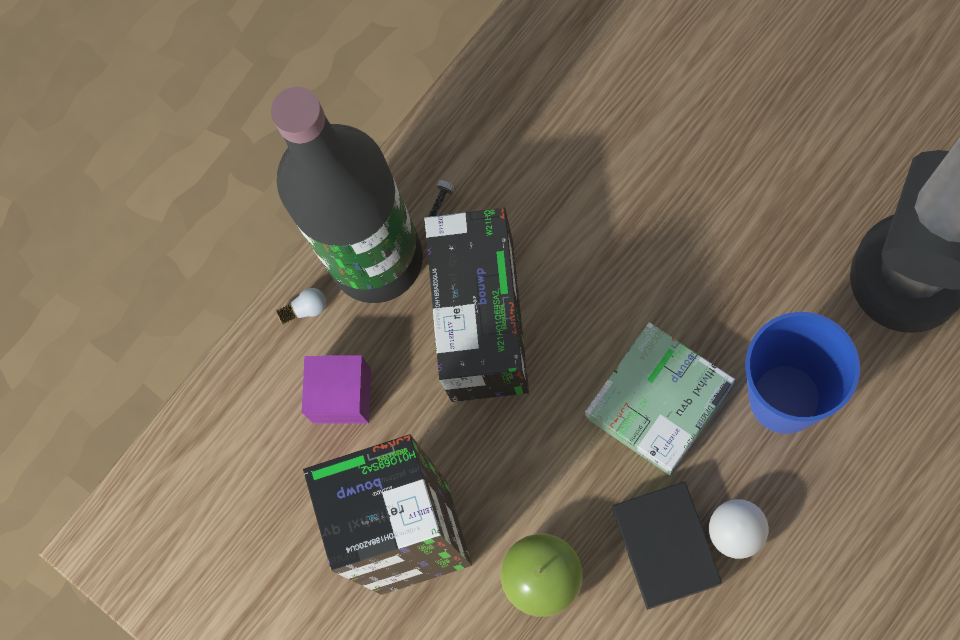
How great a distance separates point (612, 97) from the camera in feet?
3.913

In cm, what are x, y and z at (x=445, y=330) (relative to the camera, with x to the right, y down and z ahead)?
(-2.5, 0.8, 107.1)

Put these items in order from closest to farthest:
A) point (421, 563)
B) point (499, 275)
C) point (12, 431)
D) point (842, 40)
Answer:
1. point (421, 563)
2. point (499, 275)
3. point (842, 40)
4. point (12, 431)

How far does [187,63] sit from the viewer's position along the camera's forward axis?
214.9cm

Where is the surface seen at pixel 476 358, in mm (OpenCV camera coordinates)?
(-3, 28, 1063)

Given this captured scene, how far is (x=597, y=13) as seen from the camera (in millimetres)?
1213

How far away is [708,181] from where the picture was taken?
116.7 cm

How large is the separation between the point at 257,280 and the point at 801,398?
1.098 metres

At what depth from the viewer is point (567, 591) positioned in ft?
3.446

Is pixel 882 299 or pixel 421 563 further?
pixel 882 299

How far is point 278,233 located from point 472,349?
1050 millimetres

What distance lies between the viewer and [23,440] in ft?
6.644

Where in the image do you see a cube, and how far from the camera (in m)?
[336, 389], 1.106 m

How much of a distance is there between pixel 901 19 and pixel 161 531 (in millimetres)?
715

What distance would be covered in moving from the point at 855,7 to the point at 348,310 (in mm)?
478

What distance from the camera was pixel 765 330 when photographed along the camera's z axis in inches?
40.27

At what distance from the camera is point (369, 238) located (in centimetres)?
102.5

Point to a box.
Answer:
[387, 516]

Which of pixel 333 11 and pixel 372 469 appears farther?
pixel 333 11
